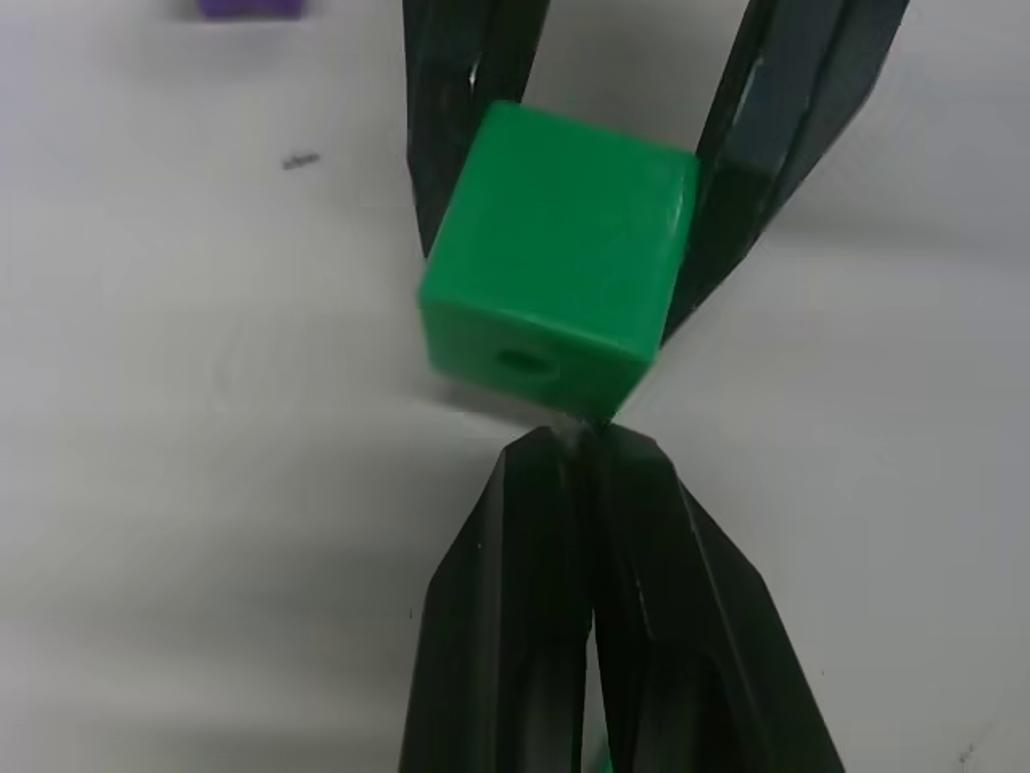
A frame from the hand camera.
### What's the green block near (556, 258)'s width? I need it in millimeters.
Close to 28 mm.

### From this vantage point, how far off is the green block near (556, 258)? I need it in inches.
Roughly 2.9 in.

